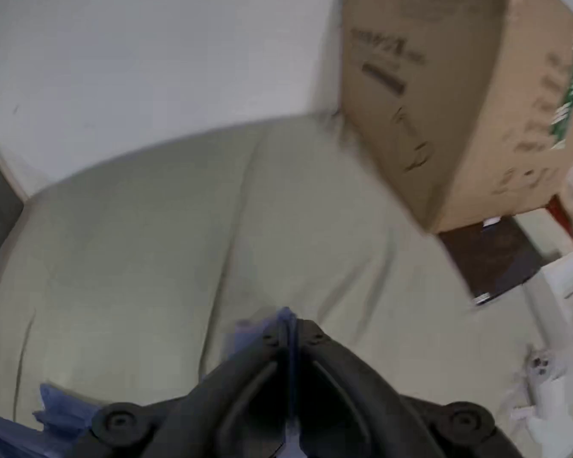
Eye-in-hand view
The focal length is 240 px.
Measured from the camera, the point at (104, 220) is 54.1cm away.
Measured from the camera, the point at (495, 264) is 36.9cm away.
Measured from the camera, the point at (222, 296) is 38.8cm away.
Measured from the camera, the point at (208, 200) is 54.4cm away.
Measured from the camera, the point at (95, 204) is 59.4cm away.
